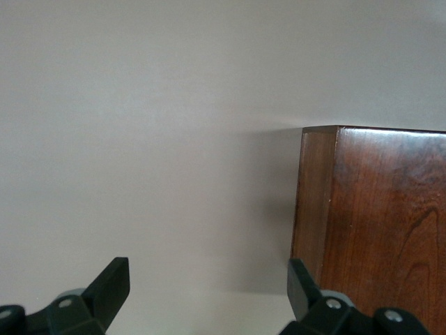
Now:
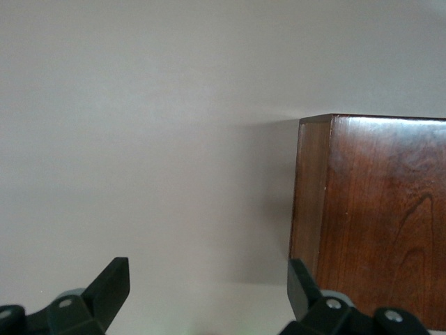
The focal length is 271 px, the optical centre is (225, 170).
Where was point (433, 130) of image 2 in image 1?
[440, 144]
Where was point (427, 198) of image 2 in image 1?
[432, 212]
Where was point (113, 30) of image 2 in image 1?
[116, 35]
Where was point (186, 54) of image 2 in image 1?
[189, 60]
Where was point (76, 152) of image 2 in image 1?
[76, 157]
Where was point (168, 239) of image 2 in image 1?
[168, 246]
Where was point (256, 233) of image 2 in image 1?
[257, 242]
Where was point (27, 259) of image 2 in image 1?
[24, 265]
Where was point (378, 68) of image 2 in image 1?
[382, 78]
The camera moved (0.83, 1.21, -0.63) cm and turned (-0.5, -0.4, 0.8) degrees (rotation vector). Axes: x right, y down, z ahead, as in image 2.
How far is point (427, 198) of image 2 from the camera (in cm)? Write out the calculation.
Match in image 1: (432, 212)
Lens distortion: small
Without the rotation = (432, 212) rotated by (0.5, 0.4, -0.8) degrees = (435, 207)
Disparity in y = 207 - 198 = 9 px, too small to triangulate
Depth by eye ≈ 41.1 cm
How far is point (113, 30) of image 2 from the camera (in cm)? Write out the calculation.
Match in image 1: (116, 35)
Lens distortion: small
Without the rotation = (116, 35) rotated by (0.5, 0.4, -0.8) degrees = (116, 34)
Disparity in y = 34 - 30 = 4 px, too small to triangulate
Depth by eye ≈ 59.9 cm
